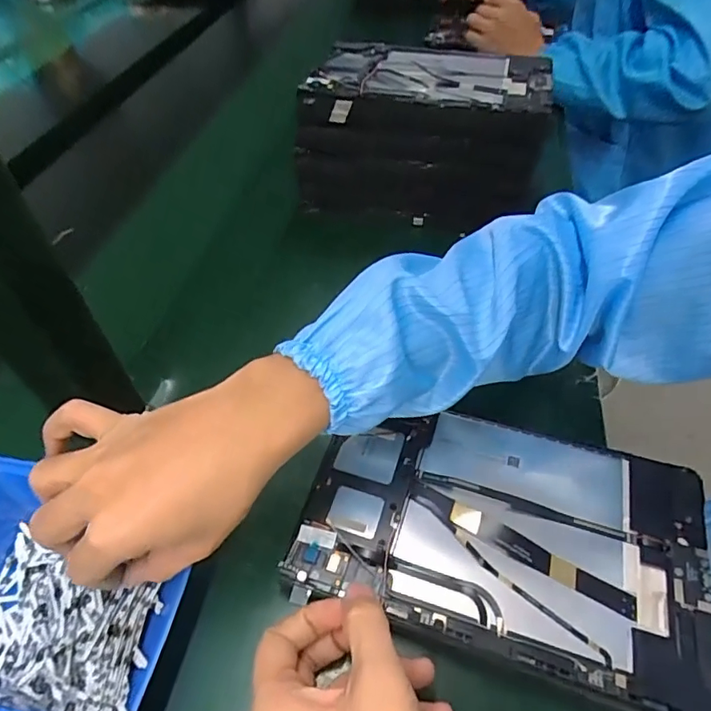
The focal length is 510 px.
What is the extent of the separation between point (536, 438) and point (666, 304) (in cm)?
12.4

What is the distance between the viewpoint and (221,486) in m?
0.25

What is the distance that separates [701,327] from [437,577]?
20.4 centimetres

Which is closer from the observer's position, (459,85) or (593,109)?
(459,85)

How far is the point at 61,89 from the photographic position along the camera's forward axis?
5.042 ft

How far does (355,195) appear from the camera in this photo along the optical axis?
0.55m

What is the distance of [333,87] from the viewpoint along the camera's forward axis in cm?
50.4

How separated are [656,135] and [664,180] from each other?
1.993ft

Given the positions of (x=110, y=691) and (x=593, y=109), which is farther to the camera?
(x=593, y=109)

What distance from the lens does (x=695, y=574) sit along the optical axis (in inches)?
11.62

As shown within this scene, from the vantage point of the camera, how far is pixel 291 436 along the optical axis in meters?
0.26

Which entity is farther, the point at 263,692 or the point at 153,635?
the point at 153,635

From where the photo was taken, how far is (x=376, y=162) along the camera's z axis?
0.52 metres

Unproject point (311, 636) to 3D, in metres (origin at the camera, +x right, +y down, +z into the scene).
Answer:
(-0.024, 0.149, 0.270)

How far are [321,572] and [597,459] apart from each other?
0.663 ft

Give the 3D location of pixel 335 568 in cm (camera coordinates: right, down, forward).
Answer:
(-1.2, 12.6, 30.3)

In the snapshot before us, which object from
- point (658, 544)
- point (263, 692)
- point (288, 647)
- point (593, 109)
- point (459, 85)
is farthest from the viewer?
point (593, 109)

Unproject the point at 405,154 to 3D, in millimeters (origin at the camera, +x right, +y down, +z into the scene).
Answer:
(49, -196, 498)

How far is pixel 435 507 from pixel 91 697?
212mm

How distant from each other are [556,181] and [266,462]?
74.4 cm

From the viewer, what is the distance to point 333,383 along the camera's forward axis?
266 mm

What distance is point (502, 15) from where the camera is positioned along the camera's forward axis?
2.444 ft

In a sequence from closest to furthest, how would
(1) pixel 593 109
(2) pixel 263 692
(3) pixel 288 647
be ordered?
1. (2) pixel 263 692
2. (3) pixel 288 647
3. (1) pixel 593 109
